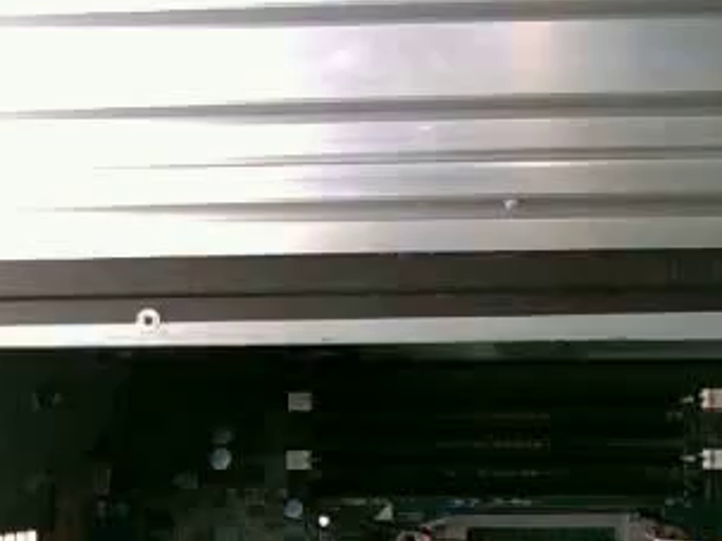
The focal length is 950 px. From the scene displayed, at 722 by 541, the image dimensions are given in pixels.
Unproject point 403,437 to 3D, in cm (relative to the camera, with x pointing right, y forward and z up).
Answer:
(1.5, 33.7, -6.0)

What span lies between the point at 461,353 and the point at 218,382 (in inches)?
3.54

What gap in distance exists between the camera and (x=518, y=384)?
33.2cm

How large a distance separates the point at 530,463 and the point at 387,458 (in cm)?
5.1

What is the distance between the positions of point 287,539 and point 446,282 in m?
0.179

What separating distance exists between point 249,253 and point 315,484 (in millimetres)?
155

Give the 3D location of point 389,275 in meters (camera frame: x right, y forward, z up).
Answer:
(0.006, 0.196, -0.001)

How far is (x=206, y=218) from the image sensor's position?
20.7 cm

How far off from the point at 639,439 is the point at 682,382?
2.6 cm

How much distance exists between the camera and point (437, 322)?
192 mm

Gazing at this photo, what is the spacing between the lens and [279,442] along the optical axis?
34.6 cm

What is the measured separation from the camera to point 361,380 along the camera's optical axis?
0.345 m

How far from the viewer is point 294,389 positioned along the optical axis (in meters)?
0.340

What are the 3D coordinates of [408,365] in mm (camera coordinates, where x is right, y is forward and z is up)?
(18, 343, -35)

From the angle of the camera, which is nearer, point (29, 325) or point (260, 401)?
point (29, 325)

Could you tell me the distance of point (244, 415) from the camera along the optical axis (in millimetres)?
351

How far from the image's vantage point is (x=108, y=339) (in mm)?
206

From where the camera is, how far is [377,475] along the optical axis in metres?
0.336

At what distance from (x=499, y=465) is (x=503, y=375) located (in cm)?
3.3
